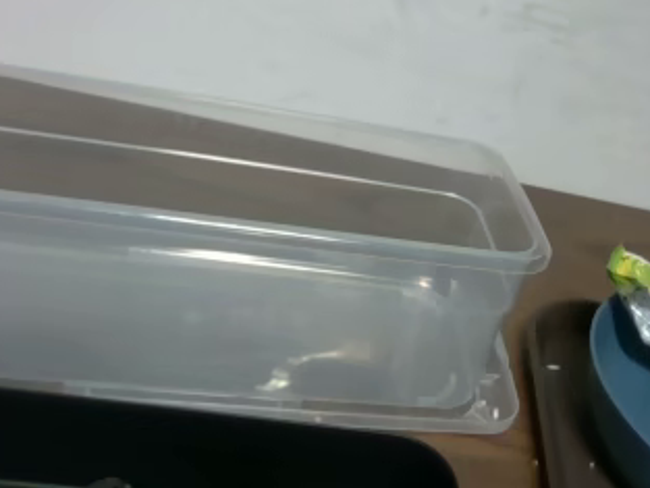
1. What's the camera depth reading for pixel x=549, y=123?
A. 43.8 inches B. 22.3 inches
B
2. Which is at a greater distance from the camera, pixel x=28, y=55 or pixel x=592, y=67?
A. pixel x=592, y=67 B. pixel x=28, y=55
B
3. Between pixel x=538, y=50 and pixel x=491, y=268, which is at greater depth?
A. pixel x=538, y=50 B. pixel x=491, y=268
A
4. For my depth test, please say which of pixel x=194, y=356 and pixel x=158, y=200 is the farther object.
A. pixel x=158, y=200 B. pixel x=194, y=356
A
